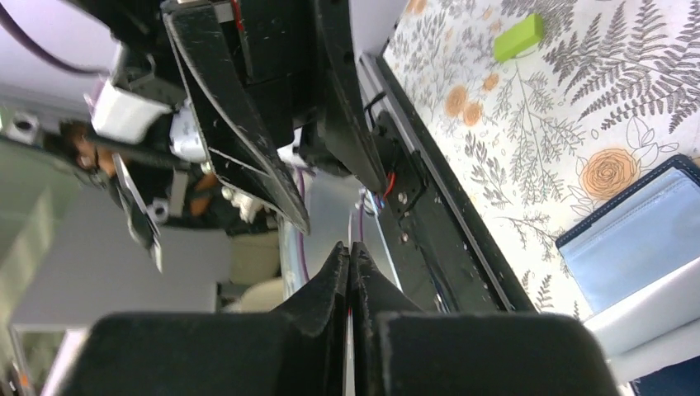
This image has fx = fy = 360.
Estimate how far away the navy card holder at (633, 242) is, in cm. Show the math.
Physical size ~ 6.2 cm
Edge pixels: (620, 193), (666, 274)
Size in the image = sqrt((666 - 620)**2 + (274 - 193)**2) = 93 px
Depth = focal length * physical size / size in the image = 360 * 6.2 / 93 = 24.0 cm
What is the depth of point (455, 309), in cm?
38.4
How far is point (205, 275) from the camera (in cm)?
223.8
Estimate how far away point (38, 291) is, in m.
1.836
